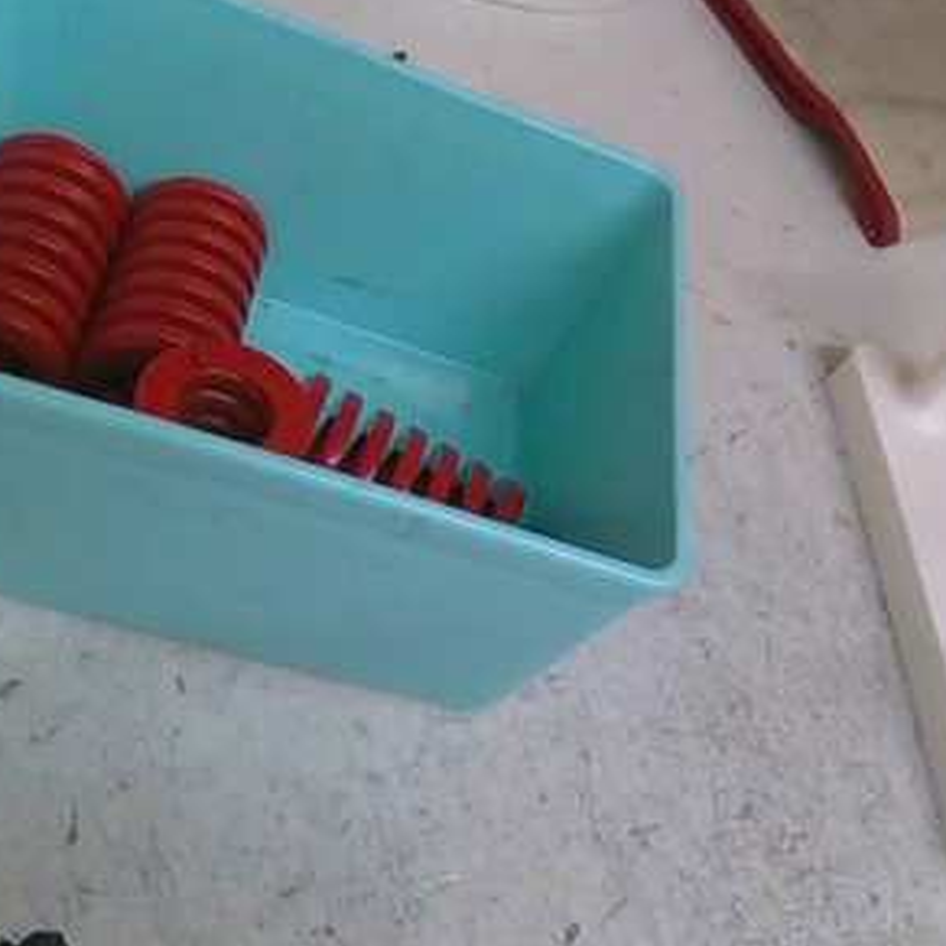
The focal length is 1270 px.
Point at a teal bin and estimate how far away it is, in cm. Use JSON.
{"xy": [479, 264], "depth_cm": 28.5}
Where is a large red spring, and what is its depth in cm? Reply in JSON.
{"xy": [8, 290], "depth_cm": 22.9}
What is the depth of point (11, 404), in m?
0.177
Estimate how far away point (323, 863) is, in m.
0.236
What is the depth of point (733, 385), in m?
0.357
